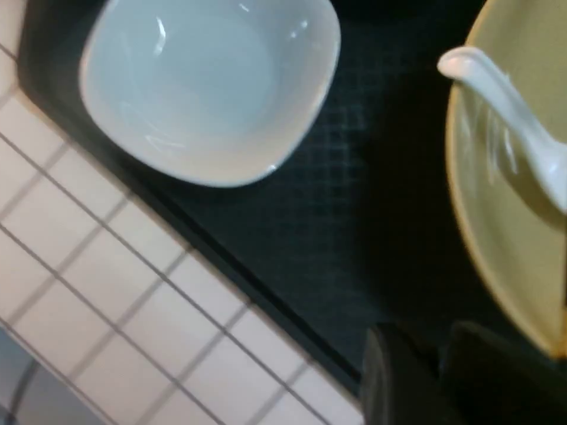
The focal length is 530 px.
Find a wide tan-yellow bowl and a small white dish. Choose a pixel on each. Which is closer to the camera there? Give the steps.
Wide tan-yellow bowl: at (511, 222), depth ≈ 27.5 cm
Small white dish: at (207, 71), depth ≈ 31.7 cm
Comparison: 27.5 < 31.7
Closer: wide tan-yellow bowl
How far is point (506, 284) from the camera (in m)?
0.244
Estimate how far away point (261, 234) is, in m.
0.314
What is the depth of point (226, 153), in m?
0.308
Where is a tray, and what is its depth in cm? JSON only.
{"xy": [332, 238], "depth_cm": 31.2}
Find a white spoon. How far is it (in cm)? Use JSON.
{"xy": [466, 65], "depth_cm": 24.0}
